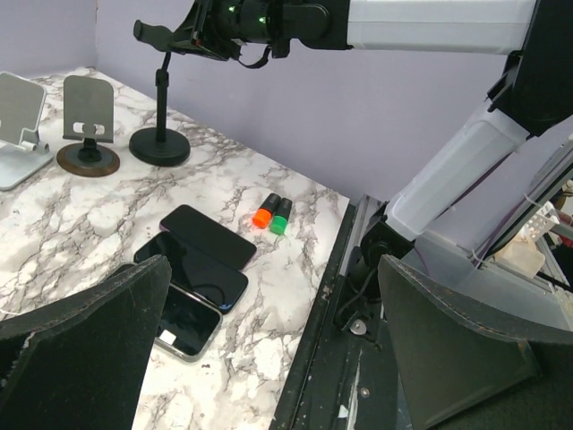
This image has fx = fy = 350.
The phone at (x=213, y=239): which way does the stand at (x=21, y=90) have to move to get there, right or left?
right
Judging by the image, which way, down or up, should the phone go to reach the stand at (x=21, y=90)?
up
